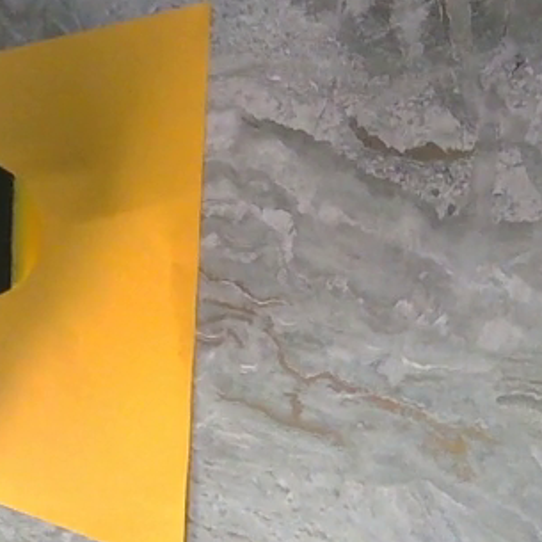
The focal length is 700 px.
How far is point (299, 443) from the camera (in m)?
0.213
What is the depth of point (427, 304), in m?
0.194
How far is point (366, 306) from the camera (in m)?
0.204
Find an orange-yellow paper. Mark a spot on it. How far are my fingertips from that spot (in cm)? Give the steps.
Where the fingertips would meet: pixel (296, 480), depth ≈ 9.3 cm
Orange-yellow paper: pixel (50, 393), depth ≈ 27.7 cm
Ahead = object depth − fingertip depth = 27.7 − 9.3 = 18.4 cm
Right of the fingertips ≈ -9.6 cm
Down from the fingertips ≈ 3.5 cm
Total distance = √(ahead² + right² + down²) = √(18.4² + (-9.6)² + 3.5²) = 21.0 cm
